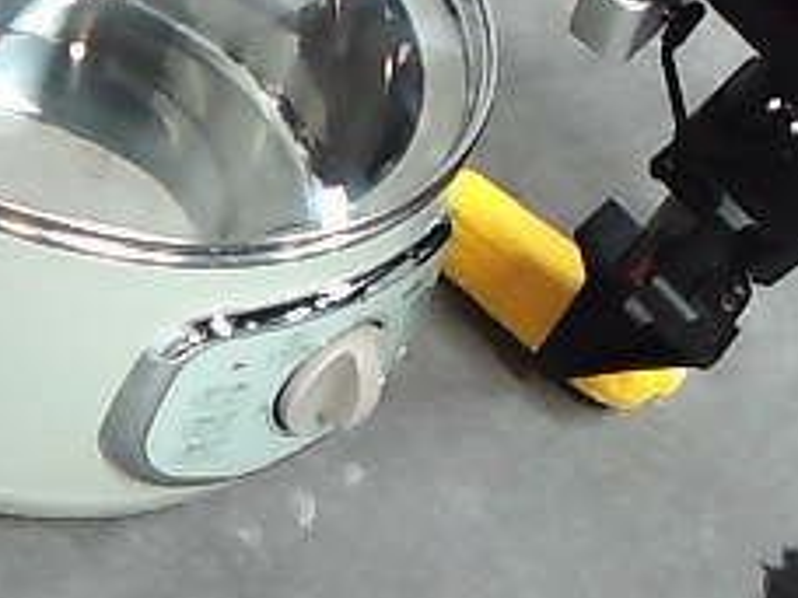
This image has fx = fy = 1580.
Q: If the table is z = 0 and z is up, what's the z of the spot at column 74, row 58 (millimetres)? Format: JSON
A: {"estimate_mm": 38}
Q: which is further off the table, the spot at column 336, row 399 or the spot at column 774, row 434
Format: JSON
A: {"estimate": "spot at column 336, row 399"}
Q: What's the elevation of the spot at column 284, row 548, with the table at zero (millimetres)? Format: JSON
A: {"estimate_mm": 0}
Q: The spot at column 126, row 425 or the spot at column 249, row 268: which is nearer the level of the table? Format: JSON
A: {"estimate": "spot at column 126, row 425"}
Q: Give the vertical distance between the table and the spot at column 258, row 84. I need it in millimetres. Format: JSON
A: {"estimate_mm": 58}
